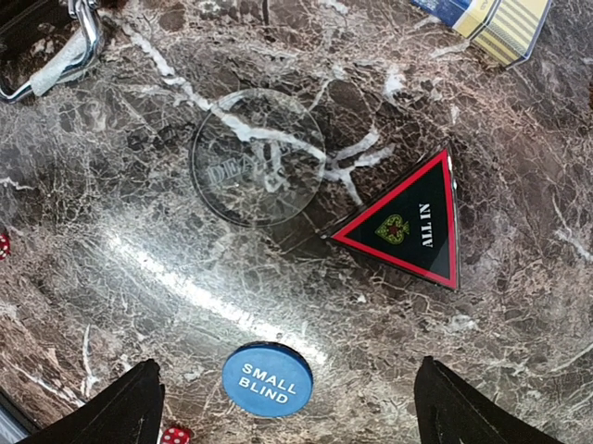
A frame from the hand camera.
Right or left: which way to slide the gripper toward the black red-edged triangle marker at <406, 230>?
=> right
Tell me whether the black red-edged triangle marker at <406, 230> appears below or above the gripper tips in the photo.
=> above
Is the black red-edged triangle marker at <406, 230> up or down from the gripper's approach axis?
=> up
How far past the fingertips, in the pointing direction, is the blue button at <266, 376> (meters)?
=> 0.040 meters
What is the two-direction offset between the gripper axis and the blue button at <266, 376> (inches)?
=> left 0.5 inches, then down 2.0 inches
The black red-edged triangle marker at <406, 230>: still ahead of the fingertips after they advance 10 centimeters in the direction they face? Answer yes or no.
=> no
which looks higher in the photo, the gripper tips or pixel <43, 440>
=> the gripper tips
